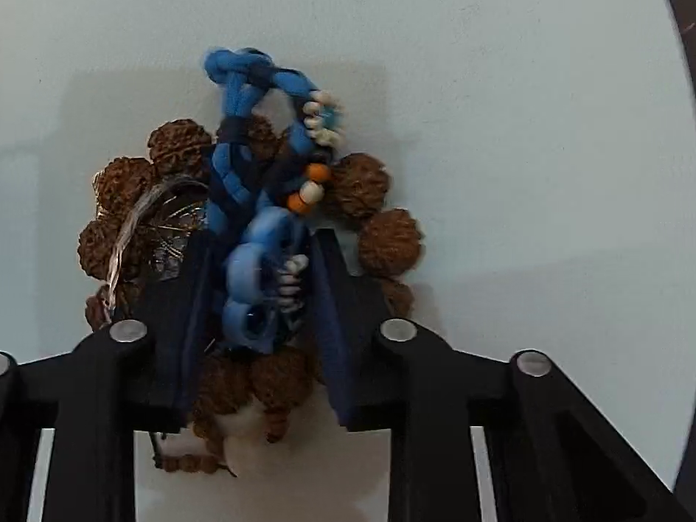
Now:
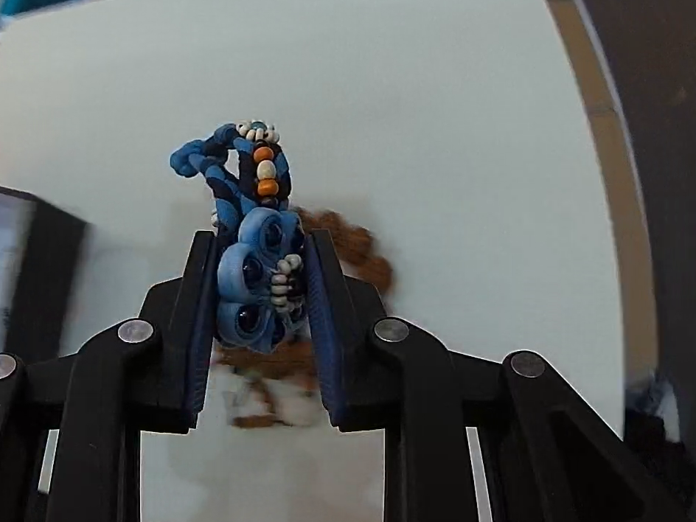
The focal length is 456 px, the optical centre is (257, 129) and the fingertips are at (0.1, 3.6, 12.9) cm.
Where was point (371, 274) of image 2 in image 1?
[384, 231]
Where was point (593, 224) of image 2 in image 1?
[675, 167]
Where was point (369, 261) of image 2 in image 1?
[381, 215]
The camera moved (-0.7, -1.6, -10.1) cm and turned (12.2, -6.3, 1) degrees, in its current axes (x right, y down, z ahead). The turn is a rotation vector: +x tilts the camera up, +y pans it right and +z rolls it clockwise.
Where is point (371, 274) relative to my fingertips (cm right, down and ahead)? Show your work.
Same point in image 1: (384, 231)
Lens distortion: small
With the camera's turn undone = (384, 231) rotated by (-12.2, 6.3, -1) degrees = (455, 343)
Shift in x = 455 - 371 = 84 px
Pixels from centre = 455 - 257 = 198 px
Depth = (focal length * move right - pixels from centre * move ahead) / shift = (456 * (-0.7) - 198 * (-10.1)) / 84 = (-319.2 - (-1999.8)) / 84 = 1680.6 / 84 = 20.0 cm
Right of the camera ≈ 5.3 cm
Down from the camera ≈ 6.8 cm
Offset = (right, down, depth) - fingertips = (5.3, 6.8, 20.0) - (0.1, 3.6, 12.9) = (5.2, 3.2, 7.1) cm
Would the fingertips close on that exact spot? no
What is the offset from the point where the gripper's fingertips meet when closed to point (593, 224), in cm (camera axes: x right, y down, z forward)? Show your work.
Same point in image 1: (675, 167)
Lens distortion: too large to triangulate
Depth by eye ≈ 19.1 cm
Right of the camera ≈ 18.0 cm
Down from the camera ≈ 5.1 cm
Offset = (right, down, depth) - fingertips = (18.0, 5.1, 19.1) - (0.1, 3.6, 12.9) = (17.9, 1.5, 6.2) cm
Would the fingertips close on that exact spot? no
